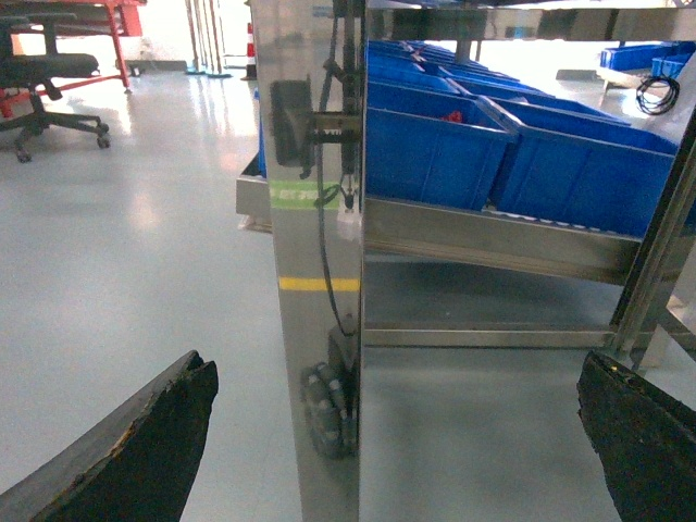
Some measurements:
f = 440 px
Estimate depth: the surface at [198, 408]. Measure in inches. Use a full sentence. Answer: The surface at [198, 408] is at a depth of 3.6 in.
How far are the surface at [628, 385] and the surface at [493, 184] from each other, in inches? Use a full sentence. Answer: Measured in 3D, the distance from the surface at [628, 385] to the surface at [493, 184] is 34.2 in.
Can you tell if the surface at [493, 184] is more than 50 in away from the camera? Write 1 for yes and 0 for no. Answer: 0
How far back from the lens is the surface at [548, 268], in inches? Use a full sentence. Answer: The distance between the lens and the surface at [548, 268] is 34.9 in.
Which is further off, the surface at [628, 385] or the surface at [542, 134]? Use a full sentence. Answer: Between the surface at [628, 385] and the surface at [542, 134], the more distant from the lens is the surface at [542, 134].
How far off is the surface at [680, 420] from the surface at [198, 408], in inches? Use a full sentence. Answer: Taking depth into account, the surface at [198, 408] and the surface at [680, 420] are 3.6 in apart.
